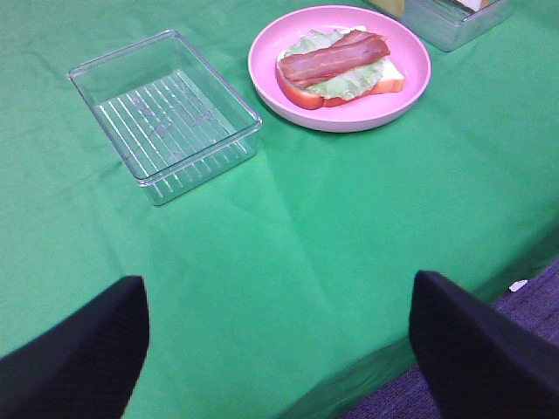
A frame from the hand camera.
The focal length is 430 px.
What distance along the pointing axis separates the jaws from the tray at (166, 122) in cm?
Answer: Along where the gripper points, the separation between its tips and the tray at (166, 122) is 38.7 centimeters.
How far apart are the fingertips and the plate at (349, 122) in cm?
Answer: The plate at (349, 122) lies roughly 35.5 centimeters from the fingertips.
left or right to line up w/ the tray at (166, 122)?
Answer: In the photo, the tray at (166, 122) is found to the left of the gripper.
